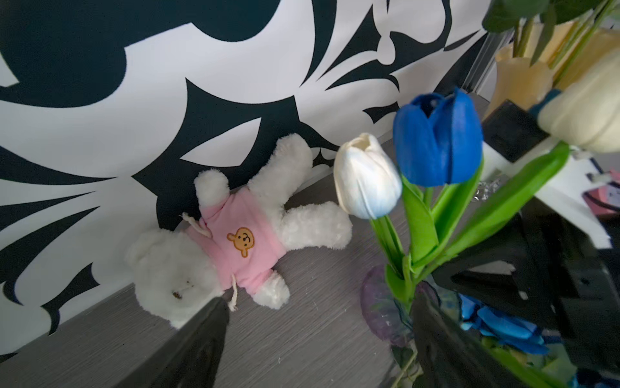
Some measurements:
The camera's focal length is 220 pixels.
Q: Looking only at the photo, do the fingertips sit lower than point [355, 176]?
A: yes
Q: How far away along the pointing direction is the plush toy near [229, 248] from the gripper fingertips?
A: approx. 17.1 centimeters
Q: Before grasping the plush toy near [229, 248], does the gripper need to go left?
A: yes
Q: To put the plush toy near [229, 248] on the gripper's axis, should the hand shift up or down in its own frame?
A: down
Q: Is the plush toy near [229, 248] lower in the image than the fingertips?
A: no
